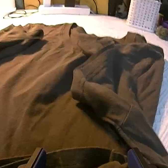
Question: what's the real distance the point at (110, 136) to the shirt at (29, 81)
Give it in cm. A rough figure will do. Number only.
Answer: 14

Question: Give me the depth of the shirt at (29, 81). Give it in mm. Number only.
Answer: 210

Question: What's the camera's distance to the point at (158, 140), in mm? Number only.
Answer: 137

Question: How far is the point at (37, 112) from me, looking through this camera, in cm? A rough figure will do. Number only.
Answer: 17

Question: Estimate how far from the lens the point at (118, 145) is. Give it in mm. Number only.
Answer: 145

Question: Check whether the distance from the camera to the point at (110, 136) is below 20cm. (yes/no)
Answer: yes

